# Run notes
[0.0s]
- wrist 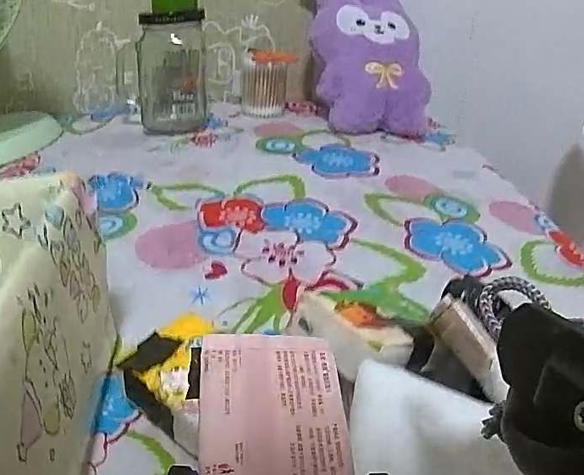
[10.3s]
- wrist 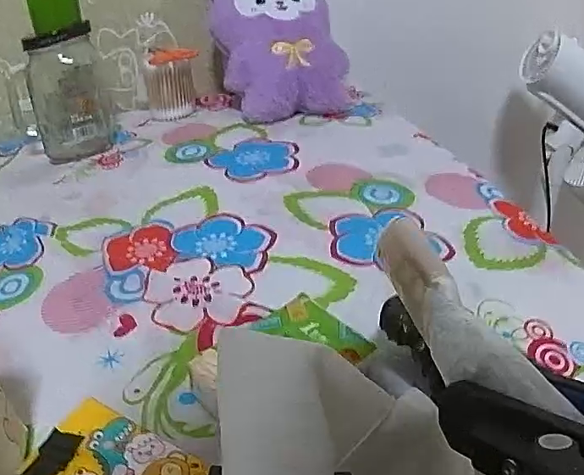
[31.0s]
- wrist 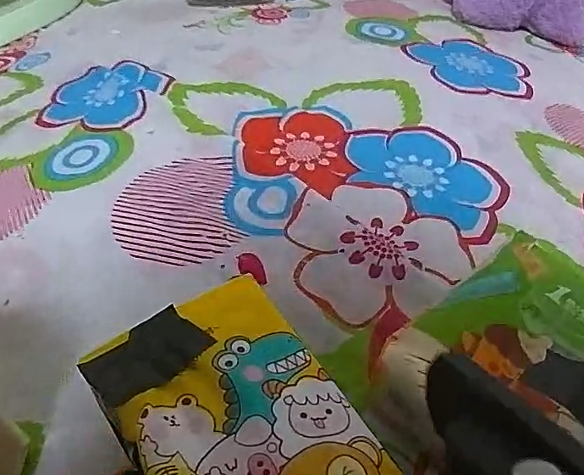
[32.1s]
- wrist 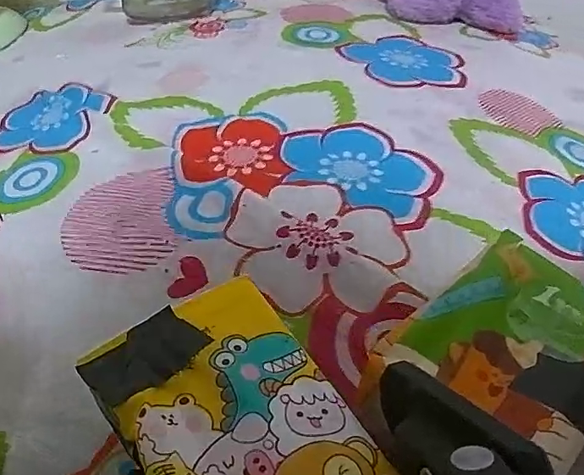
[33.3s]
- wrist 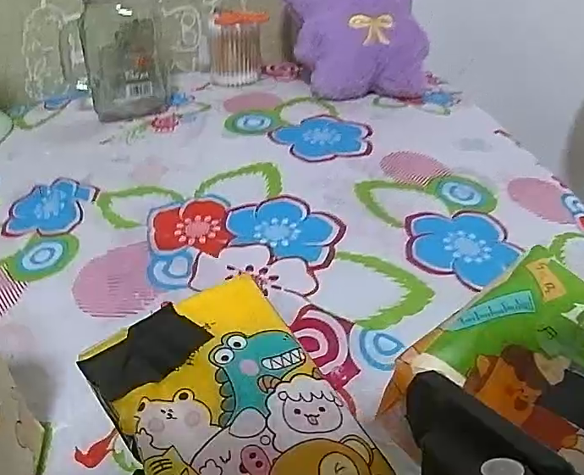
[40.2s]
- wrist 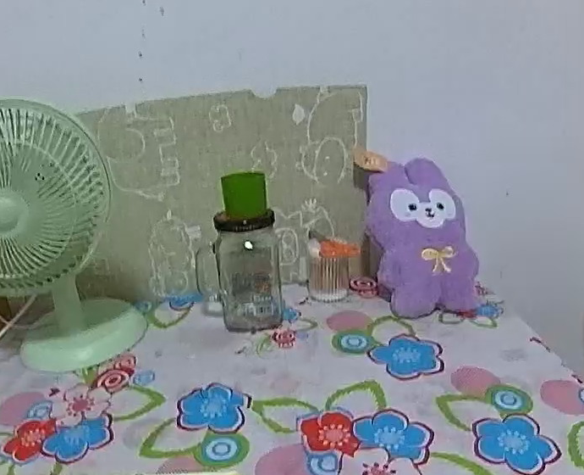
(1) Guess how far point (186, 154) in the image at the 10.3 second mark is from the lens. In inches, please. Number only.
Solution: 19.3
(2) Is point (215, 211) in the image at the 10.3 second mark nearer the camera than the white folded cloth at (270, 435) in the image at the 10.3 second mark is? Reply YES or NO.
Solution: NO
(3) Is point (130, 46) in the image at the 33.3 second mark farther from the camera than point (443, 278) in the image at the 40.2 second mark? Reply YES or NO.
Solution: NO
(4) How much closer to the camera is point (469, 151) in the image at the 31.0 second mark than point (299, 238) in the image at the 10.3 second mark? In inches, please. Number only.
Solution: 4.7
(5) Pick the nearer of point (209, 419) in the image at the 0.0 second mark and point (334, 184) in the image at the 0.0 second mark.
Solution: point (209, 419) in the image at the 0.0 second mark
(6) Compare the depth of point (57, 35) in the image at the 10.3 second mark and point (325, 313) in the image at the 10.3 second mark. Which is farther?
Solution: point (57, 35) in the image at the 10.3 second mark
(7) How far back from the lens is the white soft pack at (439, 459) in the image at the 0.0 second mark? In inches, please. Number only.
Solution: 6.4
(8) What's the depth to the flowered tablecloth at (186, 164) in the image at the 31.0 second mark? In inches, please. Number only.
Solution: 8.6
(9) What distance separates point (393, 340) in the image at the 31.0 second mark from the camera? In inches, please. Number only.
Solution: 5.1
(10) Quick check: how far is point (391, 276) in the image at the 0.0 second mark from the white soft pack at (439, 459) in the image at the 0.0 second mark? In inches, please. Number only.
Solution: 7.0
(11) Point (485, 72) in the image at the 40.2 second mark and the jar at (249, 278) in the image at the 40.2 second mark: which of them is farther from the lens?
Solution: point (485, 72) in the image at the 40.2 second mark
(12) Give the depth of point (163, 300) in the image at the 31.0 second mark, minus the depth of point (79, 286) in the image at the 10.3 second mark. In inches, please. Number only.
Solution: -6.2
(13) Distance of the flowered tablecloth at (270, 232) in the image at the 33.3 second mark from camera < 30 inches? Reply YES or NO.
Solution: YES
